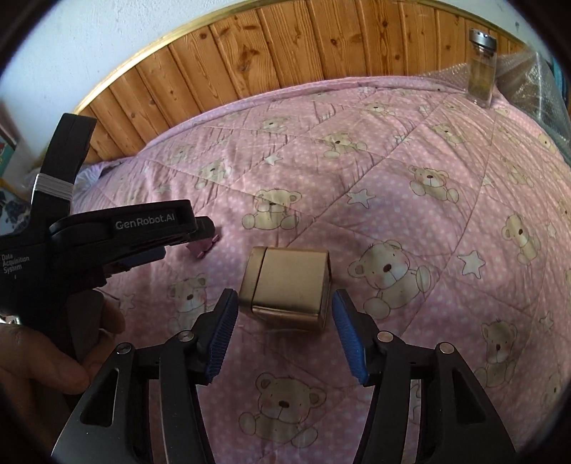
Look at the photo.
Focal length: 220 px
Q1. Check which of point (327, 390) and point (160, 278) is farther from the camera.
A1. Point (160, 278) is further.

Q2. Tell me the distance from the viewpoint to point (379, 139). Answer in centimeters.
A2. The camera is 24.8 cm from point (379, 139).

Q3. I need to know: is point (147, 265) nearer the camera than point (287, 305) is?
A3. No

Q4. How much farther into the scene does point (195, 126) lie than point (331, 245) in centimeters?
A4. Point (195, 126) is farther by 23.5 cm.

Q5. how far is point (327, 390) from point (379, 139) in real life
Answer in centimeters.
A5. It comes to 28.1 cm.

